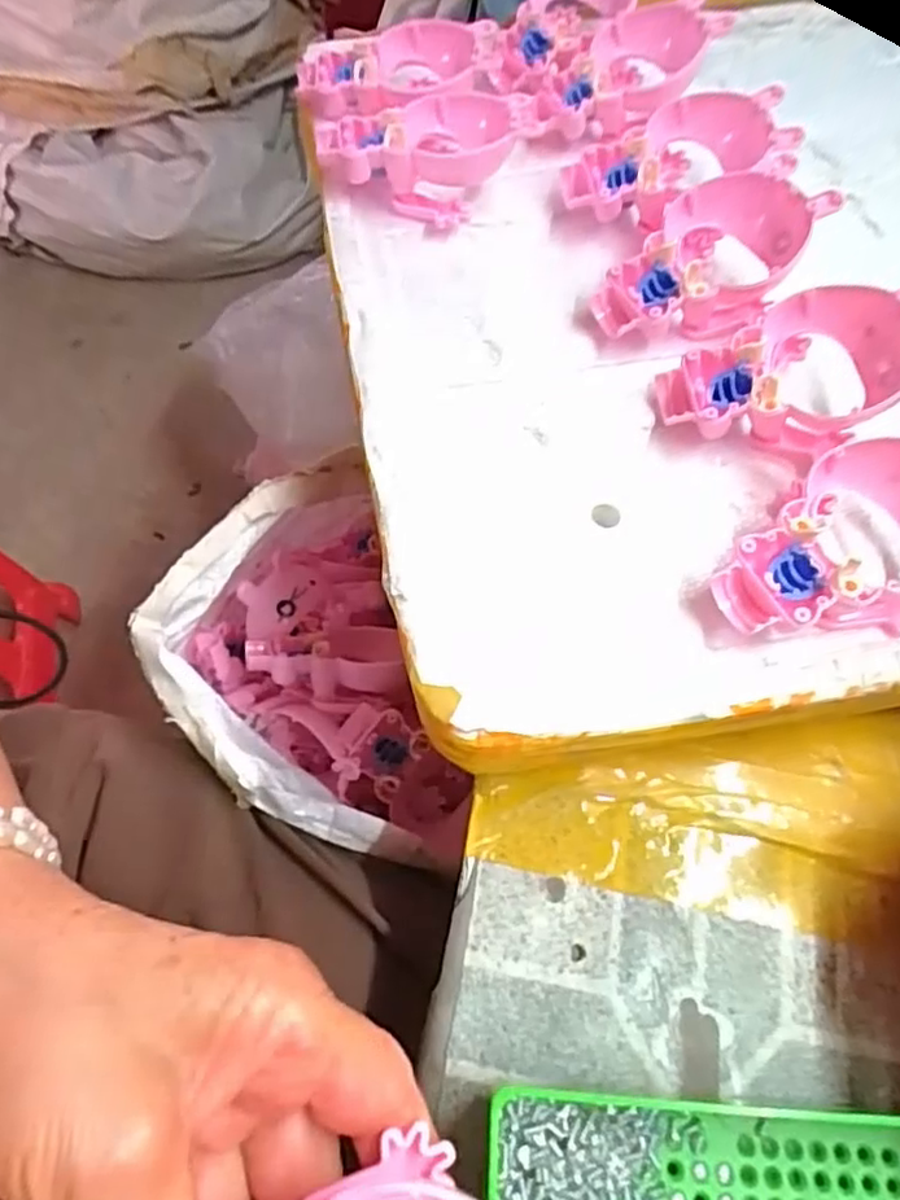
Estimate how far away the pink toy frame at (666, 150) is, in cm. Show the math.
Edge pixels: (559, 191), (781, 99)
True size ≈ 11.6 cm
Size in the image = √((781 − 559)² + (191 − 99)²) = 240 px
Focal length ≈ 760 px
Depth = focal length × true size / size in the image = 760 × 11.6 / 240 = 36.7 cm
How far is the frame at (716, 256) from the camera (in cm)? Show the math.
Edge pixels: (769, 174), (615, 342)
True size ≈ 9.9 cm
Size in the image = √((769 − 615)² + (342 − 174)²) = 228 px
Depth = focal length × true size / size in the image = 760 × 9.9 / 228 = 33.0 cm
